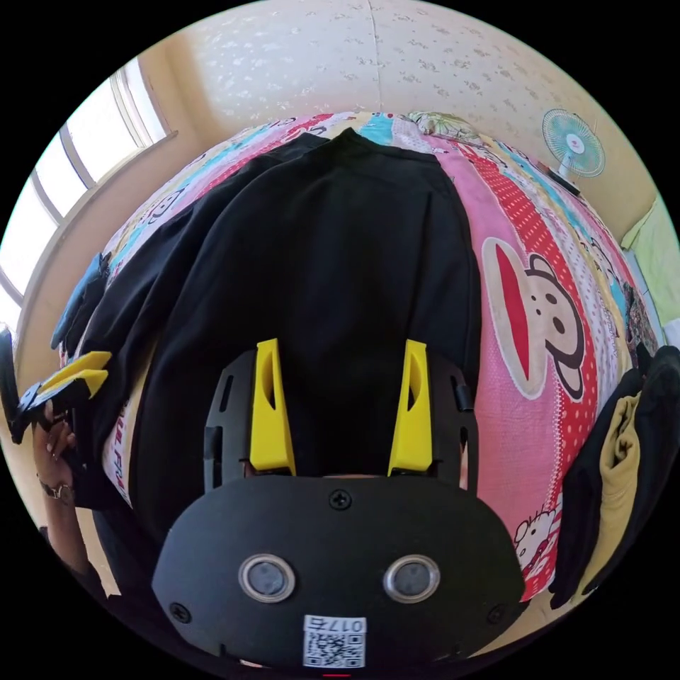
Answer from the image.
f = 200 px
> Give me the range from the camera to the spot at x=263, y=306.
14.0 centimeters
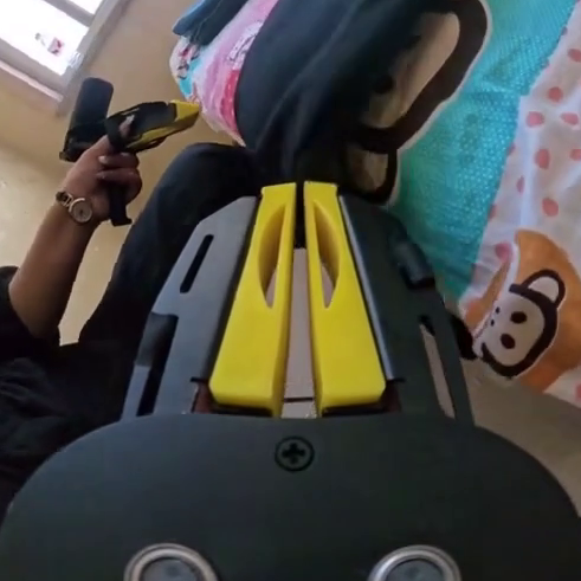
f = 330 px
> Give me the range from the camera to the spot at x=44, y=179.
111.6 centimeters
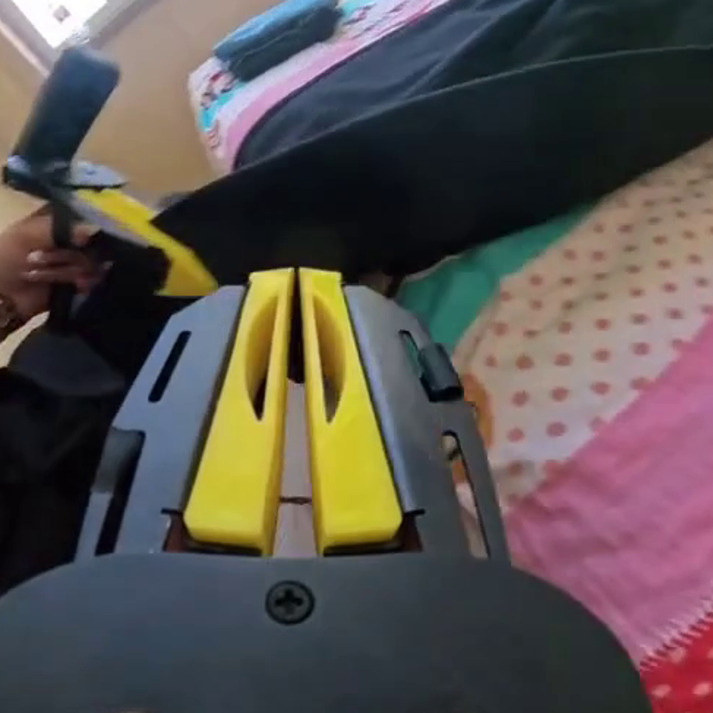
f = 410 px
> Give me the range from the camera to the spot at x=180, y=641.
4.3 centimeters
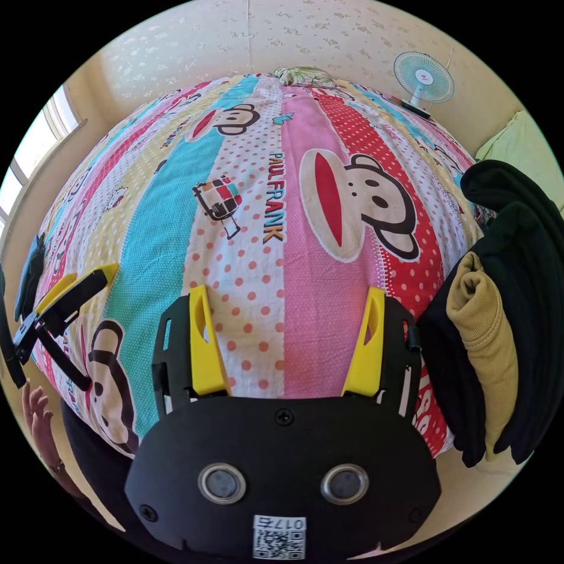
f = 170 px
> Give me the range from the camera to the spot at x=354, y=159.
20.4 centimeters
